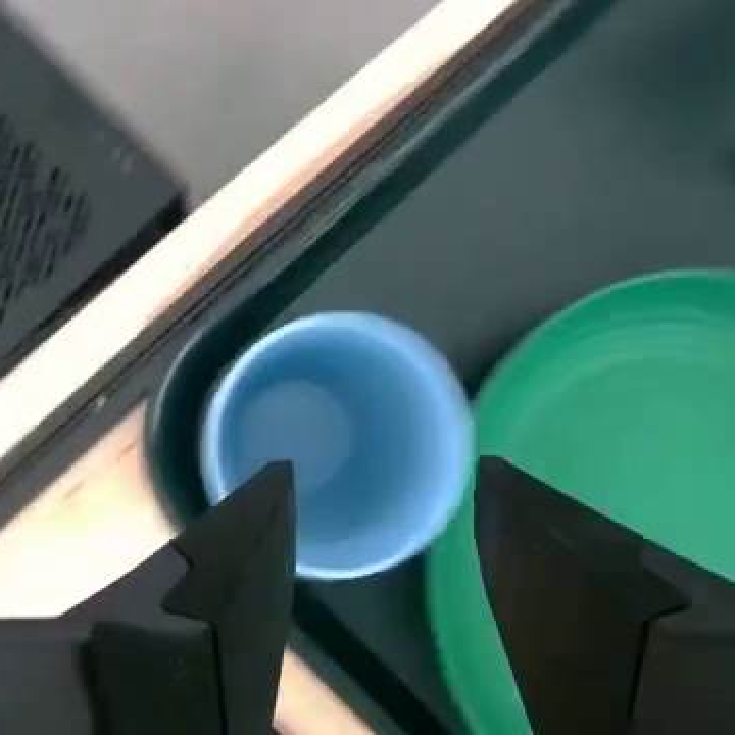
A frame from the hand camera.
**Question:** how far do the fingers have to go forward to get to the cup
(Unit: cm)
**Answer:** 12.8

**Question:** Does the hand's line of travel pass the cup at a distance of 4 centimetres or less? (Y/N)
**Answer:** N.

